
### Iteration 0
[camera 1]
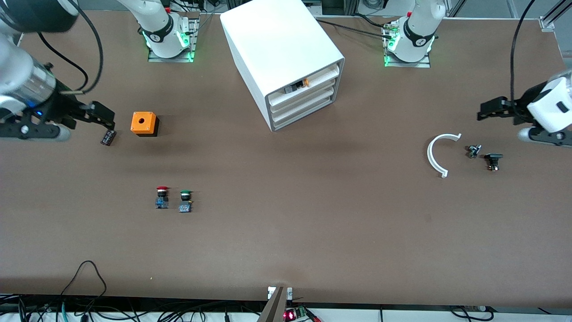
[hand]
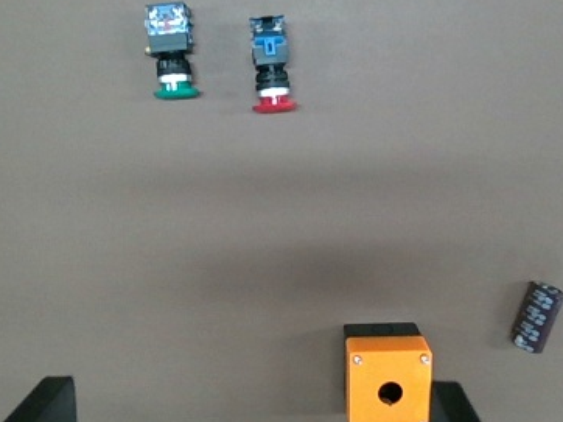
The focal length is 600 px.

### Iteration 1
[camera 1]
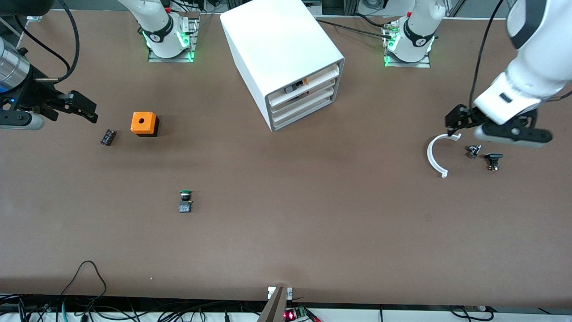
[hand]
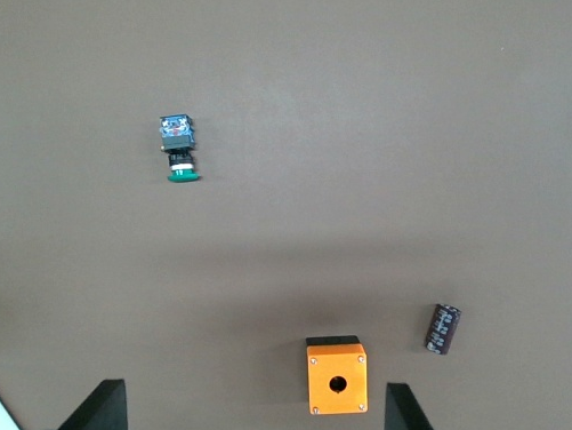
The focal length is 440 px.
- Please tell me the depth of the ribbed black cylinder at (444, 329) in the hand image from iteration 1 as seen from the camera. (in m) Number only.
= 0.570
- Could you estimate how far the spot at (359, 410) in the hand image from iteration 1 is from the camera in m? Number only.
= 0.539
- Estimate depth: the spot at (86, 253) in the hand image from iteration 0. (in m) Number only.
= 0.573
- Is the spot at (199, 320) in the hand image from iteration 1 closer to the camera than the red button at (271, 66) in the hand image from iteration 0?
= no
